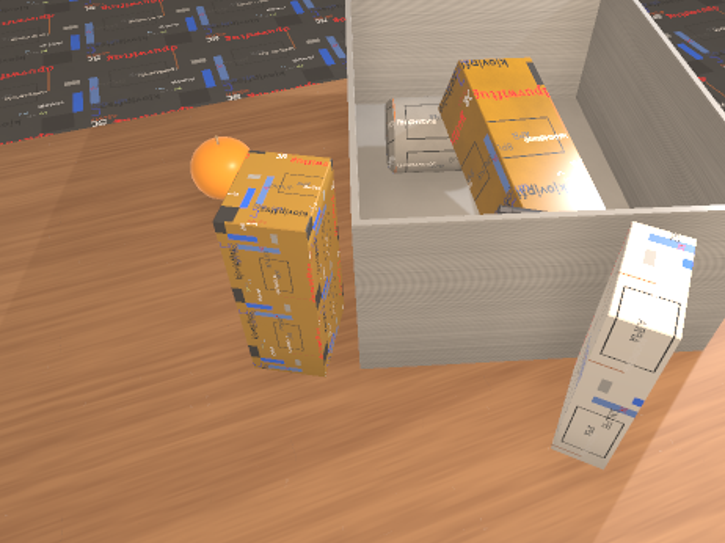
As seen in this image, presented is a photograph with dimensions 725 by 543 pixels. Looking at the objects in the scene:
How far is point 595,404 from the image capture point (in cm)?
40.6

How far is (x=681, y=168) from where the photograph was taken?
0.53 meters

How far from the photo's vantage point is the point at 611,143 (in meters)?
0.68

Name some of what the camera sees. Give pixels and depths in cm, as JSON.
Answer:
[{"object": "box", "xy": [513, 140], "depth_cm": 52.7}]

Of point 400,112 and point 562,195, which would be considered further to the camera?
point 400,112

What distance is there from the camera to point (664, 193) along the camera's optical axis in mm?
565

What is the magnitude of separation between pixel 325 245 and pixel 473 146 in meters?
0.19

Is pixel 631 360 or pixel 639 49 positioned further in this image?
pixel 639 49

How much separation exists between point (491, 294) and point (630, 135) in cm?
30.2

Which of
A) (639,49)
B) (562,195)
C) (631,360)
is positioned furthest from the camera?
(639,49)

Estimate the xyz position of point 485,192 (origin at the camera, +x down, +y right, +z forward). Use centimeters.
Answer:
(-7.2, 11.2, 55.0)

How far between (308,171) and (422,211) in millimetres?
241

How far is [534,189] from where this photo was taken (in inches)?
19.93

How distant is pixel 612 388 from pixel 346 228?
330mm

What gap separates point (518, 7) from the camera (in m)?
0.69

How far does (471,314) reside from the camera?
47.3 centimetres

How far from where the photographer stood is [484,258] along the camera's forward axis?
0.42m

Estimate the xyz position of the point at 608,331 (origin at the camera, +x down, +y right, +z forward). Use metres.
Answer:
(0.035, 0.144, 0.353)
